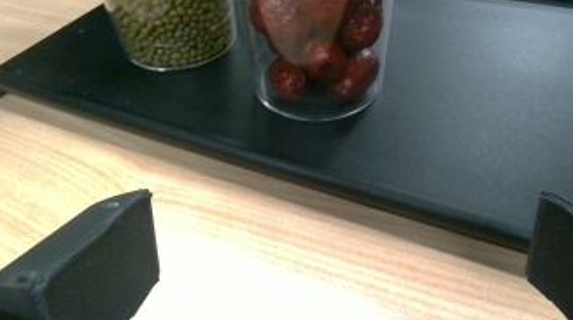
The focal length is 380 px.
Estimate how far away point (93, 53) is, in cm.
21.7
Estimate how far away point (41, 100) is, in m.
0.19
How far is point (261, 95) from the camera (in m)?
0.18
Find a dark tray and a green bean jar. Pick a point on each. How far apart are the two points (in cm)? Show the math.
Dark tray: pixel (524, 107), depth ≈ 17.5 cm
Green bean jar: pixel (167, 2), depth ≈ 17.7 cm
Gap across the image ≈ 17.3 cm
Depth gap = 17.7 - 17.5 = 0.2 cm
Straight-line distance = √(gap across the image² + depth gap²) = √(17.3² + 0.2²) = 17.3 cm
